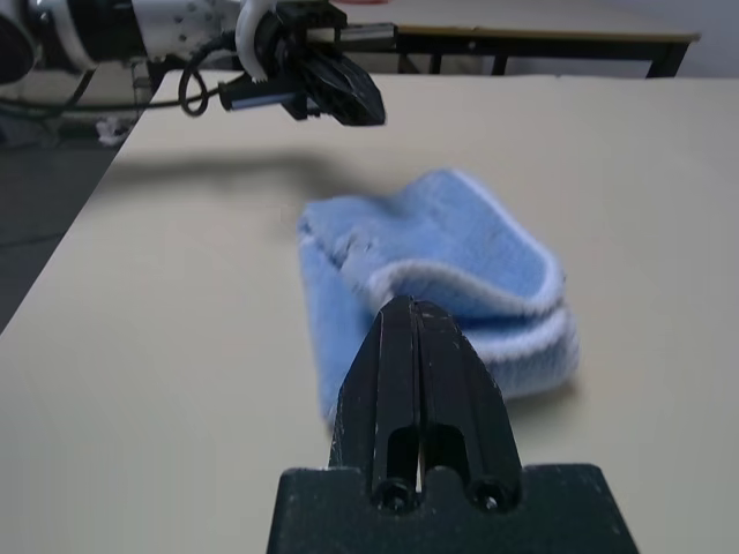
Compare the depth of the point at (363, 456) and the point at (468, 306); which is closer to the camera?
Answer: point at (363, 456)
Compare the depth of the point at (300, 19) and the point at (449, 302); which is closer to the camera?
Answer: point at (449, 302)
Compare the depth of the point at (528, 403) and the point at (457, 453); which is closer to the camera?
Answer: point at (457, 453)
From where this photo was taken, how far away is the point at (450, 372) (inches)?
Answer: 3.6
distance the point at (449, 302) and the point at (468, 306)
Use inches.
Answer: 0.4
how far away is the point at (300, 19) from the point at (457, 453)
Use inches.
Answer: 12.6
